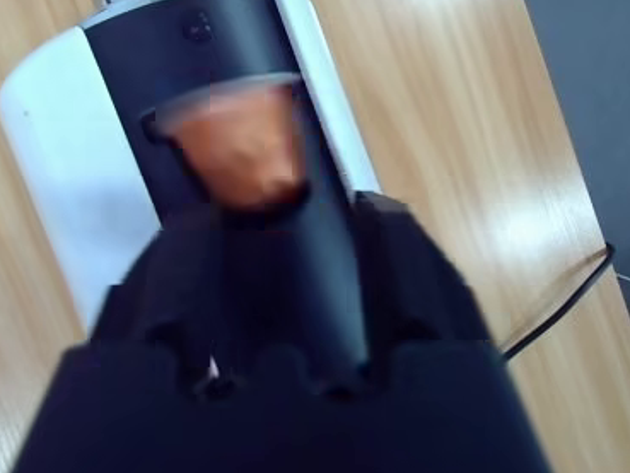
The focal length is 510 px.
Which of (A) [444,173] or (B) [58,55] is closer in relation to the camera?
(B) [58,55]

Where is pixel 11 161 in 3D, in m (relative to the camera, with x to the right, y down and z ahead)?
(-0.181, -0.045, 0.290)

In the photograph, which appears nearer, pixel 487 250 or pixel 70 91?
pixel 70 91

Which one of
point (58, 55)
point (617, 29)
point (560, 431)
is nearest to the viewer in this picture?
point (58, 55)

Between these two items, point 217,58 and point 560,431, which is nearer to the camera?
point 217,58

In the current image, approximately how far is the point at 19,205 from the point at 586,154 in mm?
1590

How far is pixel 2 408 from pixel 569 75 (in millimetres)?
1638

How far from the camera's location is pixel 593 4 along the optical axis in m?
1.564

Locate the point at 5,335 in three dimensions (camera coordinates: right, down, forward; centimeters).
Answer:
(-18.0, 5.8, 28.5)

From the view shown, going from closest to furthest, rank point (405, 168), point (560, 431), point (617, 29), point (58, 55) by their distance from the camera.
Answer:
point (58, 55) → point (405, 168) → point (560, 431) → point (617, 29)

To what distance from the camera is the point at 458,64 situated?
41.8 cm

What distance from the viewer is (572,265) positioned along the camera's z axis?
0.458m

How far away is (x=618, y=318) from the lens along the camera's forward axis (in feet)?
1.563

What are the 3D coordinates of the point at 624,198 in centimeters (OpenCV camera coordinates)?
(92.4, -11.4, 158.5)

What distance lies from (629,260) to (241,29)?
1.743 meters

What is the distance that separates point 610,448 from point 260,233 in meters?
0.479

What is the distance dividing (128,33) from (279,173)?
0.161 feet

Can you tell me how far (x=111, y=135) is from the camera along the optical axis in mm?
118

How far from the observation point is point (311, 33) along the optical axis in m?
0.143

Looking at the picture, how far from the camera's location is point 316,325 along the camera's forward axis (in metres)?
0.118

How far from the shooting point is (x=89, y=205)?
0.401 ft

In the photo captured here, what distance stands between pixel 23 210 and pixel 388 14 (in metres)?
0.297

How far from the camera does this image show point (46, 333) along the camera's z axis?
0.964 ft
